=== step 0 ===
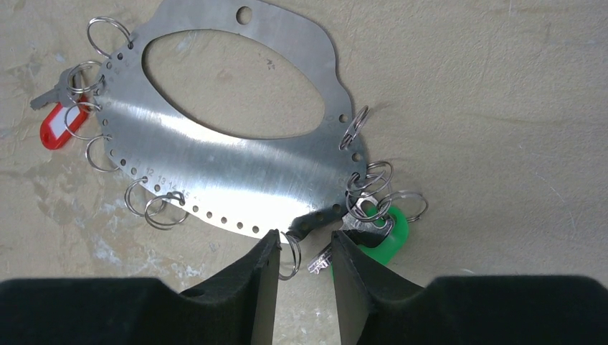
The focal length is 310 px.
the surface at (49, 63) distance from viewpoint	205 mm
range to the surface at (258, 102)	163 mm
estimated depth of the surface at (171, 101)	179 mm
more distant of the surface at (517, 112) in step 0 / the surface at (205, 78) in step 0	the surface at (205, 78) in step 0
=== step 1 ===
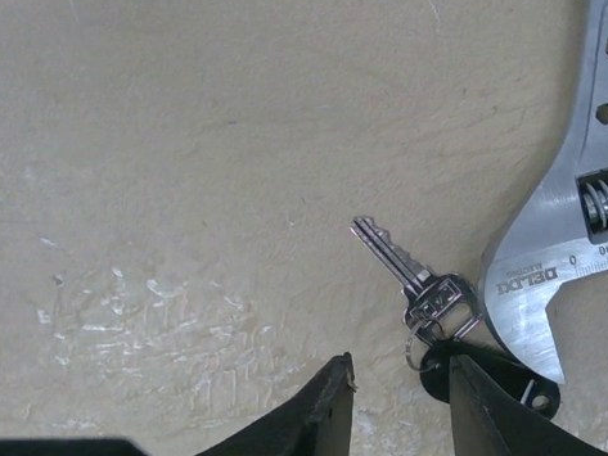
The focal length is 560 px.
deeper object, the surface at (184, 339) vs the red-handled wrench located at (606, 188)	the surface at (184, 339)
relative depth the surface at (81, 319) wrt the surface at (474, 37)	28 mm
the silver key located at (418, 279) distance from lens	181 mm
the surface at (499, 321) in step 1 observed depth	163 mm
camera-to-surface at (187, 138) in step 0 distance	176 mm
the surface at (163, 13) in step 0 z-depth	175 mm
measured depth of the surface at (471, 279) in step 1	179 mm
